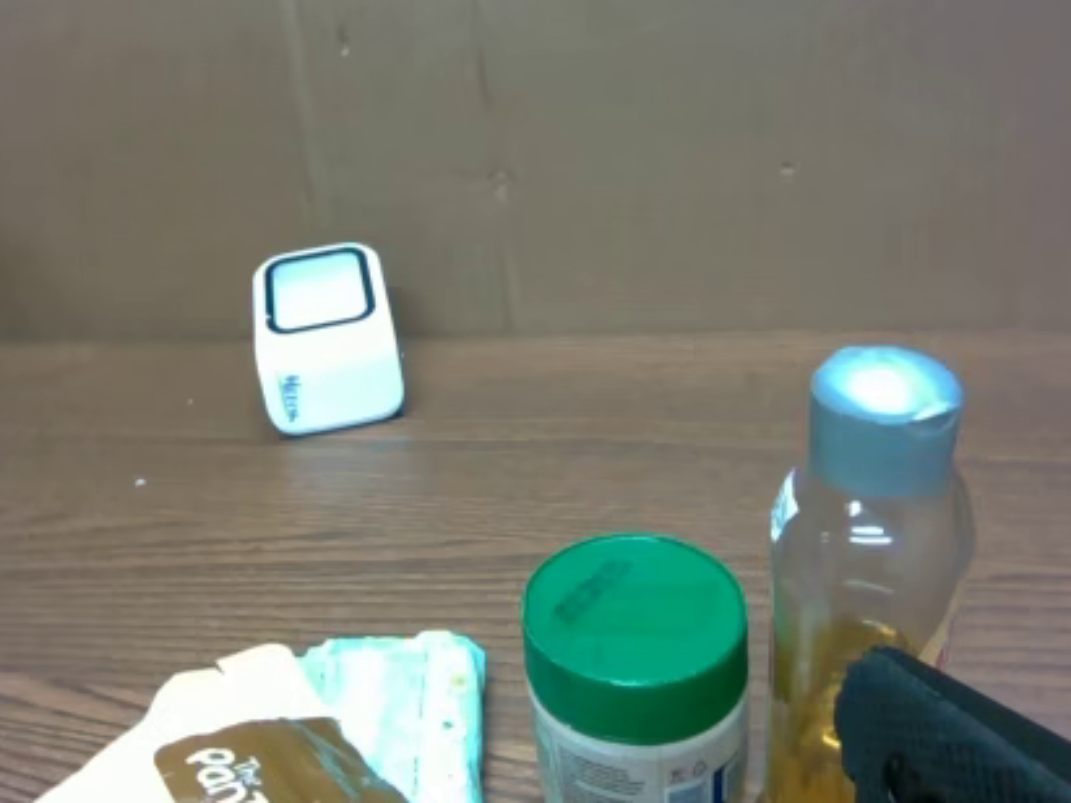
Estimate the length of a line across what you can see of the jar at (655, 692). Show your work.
Physical span ≈ 5.9 cm
Endpoints: (530, 692), (743, 692)
Span in pixels = 743 − 530 = 213 px
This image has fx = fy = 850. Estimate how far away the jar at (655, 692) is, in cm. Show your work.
Distance = focal length × physical span / span in pixels = 850 × 5.9 / 213 = 23.5 cm
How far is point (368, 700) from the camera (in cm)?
29.9
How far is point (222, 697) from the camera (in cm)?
28.5
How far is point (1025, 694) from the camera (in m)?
0.295
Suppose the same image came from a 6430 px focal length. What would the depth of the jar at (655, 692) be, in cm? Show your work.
Distance = focal length × physical span / span in pixels = 6430 × 5.9 / 213 = 178.1 cm
